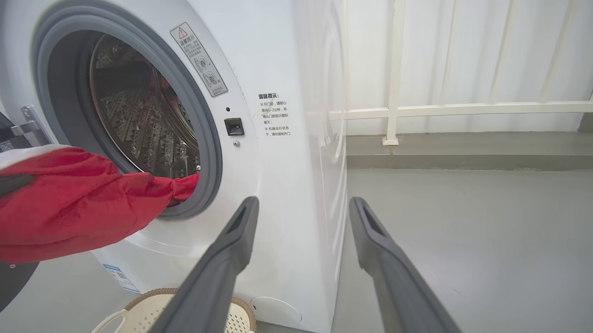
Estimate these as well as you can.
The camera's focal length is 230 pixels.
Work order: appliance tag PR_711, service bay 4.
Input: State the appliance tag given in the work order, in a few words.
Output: PR_711
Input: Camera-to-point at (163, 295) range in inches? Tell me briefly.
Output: Roughly 18.3 in from the viewpoint.
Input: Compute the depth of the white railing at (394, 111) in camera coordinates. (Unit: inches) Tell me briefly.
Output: Estimated at 44.5 in.
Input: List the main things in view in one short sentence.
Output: There is a white washing machine with its door open, a red cloth item, a light-coloured basket, a white railing and a grey floor.
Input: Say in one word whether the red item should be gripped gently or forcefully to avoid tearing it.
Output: Gently
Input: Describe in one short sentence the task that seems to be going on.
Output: Red fabric is being moved into or out of a front-loading washing machine.
